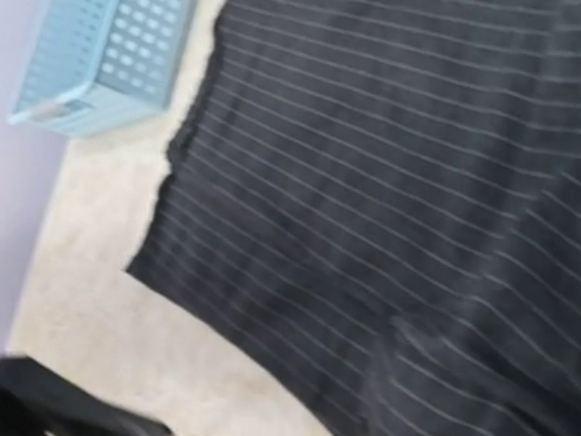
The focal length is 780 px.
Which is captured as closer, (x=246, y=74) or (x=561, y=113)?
(x=561, y=113)

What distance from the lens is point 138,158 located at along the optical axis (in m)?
0.729

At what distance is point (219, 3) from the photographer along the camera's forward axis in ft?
2.301

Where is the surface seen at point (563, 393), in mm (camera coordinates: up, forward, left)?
(-69, 297, -109)

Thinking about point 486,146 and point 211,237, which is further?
point 211,237

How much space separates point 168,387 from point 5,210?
42.9cm

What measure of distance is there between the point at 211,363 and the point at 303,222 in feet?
0.398

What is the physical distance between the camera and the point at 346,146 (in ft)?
1.640

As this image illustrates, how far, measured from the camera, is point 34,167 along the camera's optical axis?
0.913 m

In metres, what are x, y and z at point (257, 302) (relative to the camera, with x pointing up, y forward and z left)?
(-0.056, 0.517, 0.022)

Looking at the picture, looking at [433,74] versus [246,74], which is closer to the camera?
[433,74]

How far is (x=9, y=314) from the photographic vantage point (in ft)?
2.953

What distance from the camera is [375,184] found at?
46.6cm

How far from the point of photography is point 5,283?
89.5 cm

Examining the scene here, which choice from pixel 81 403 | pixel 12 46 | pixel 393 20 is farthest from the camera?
pixel 12 46

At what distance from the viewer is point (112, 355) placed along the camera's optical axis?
0.652m

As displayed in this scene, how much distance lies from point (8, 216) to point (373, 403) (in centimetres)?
64.3

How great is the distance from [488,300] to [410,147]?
14.6cm

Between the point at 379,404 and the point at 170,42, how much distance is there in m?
0.459

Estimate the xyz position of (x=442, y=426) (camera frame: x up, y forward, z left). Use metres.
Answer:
(-0.089, 0.328, -0.066)

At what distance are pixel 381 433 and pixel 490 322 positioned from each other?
0.086m

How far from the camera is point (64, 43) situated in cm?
86.0

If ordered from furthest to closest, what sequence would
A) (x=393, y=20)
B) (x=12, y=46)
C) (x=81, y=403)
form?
(x=12, y=46) > (x=393, y=20) > (x=81, y=403)
